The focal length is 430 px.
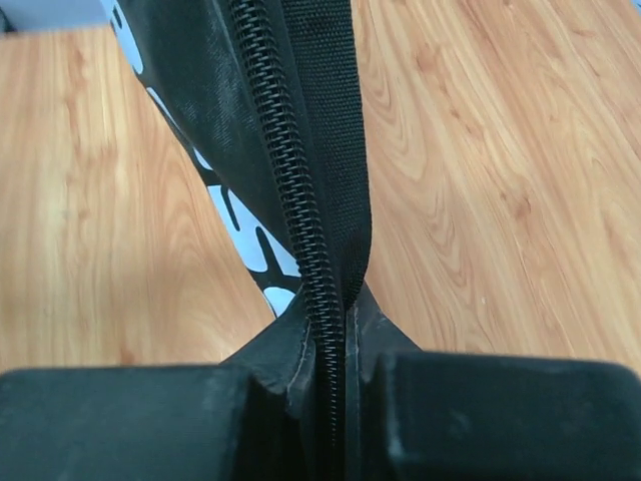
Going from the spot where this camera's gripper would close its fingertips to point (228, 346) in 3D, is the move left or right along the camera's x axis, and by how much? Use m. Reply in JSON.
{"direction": "left", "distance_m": 0.068}

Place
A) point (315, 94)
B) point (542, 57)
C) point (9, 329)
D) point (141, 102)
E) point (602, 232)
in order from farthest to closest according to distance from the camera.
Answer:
point (542, 57)
point (141, 102)
point (602, 232)
point (9, 329)
point (315, 94)

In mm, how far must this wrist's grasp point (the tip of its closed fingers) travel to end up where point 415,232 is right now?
235

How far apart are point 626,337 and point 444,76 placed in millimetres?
292

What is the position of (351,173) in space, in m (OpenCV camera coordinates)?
(0.008, -0.016, 0.103)

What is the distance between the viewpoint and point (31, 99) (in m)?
0.406

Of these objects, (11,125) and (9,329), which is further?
(11,125)

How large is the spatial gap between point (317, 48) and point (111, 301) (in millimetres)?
307

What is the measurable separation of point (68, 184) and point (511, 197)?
1.280 ft

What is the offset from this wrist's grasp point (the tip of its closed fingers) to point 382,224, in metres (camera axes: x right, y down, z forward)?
(0.055, -0.031, 0.220)

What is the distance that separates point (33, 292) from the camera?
33.8 centimetres

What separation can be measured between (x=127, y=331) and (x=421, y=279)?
23.3cm

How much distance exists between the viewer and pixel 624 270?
36.1 centimetres

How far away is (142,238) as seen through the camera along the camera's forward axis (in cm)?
35.8

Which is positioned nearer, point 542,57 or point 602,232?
point 602,232

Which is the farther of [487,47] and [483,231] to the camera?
[487,47]

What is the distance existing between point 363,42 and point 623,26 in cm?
30.6

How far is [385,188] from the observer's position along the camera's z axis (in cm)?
38.3

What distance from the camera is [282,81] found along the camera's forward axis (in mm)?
84

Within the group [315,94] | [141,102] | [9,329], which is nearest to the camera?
[315,94]

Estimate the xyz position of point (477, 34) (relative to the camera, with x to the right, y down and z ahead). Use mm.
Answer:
(172, -225, 461)

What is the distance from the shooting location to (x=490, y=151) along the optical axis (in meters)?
0.402

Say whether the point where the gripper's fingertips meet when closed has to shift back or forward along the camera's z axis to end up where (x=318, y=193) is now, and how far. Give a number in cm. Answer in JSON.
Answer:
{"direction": "back", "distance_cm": 5.8}

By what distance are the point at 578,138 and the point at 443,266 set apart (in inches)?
7.94

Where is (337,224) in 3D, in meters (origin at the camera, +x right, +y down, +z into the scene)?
(0.004, -0.004, 0.100)

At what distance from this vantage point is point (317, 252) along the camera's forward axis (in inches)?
3.66

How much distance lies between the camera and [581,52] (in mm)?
457
